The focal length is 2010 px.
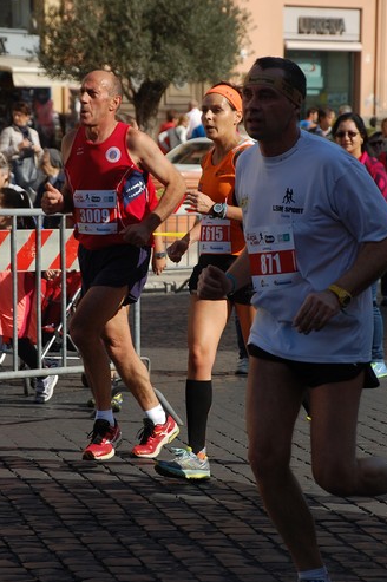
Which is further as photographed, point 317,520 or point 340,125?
point 340,125

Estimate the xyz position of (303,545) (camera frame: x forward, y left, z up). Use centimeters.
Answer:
(656, -36, -83)

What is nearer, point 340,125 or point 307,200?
point 307,200

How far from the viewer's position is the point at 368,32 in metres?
54.6

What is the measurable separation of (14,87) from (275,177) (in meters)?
38.3

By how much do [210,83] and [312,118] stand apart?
31.4 ft

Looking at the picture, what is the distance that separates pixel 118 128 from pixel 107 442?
64.3 inches

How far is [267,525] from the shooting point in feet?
27.6

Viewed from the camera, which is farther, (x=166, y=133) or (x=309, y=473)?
(x=166, y=133)

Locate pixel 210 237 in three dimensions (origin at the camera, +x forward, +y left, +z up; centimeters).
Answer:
(1012, -9, 27)

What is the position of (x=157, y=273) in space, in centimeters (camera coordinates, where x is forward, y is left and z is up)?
(1147, 21, 10)

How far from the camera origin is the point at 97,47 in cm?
4359

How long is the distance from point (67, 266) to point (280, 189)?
241 inches

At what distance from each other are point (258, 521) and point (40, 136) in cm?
3386

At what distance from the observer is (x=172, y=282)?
924 inches

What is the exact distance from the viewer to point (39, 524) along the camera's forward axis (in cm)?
843

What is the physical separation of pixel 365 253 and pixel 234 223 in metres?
3.57

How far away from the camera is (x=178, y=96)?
166 ft

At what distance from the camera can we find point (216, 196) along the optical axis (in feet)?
33.4

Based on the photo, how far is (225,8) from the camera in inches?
1869

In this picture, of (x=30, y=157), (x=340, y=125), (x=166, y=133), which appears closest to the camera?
(x=340, y=125)

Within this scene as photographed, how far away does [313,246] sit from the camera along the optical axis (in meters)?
6.64

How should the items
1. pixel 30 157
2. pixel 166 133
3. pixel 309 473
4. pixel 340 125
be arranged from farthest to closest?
1. pixel 166 133
2. pixel 30 157
3. pixel 340 125
4. pixel 309 473
